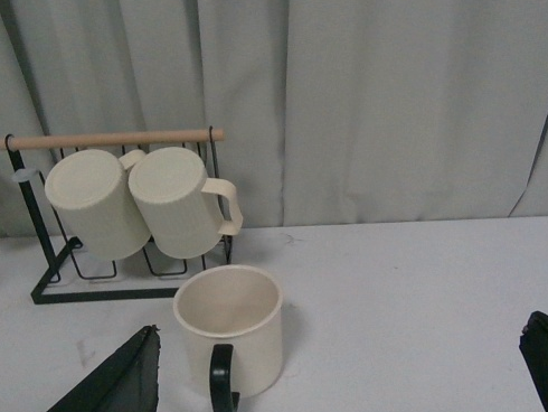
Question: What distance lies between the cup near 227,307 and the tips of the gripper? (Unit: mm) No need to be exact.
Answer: ~357 millimetres

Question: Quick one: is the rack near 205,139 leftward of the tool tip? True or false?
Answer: true

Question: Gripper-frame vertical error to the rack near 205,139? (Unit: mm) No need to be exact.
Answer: down 87 millimetres

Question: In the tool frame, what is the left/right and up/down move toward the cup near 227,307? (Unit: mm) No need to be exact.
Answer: left 68 millimetres, down 222 millimetres

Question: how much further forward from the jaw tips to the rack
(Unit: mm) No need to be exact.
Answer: ~385 millimetres

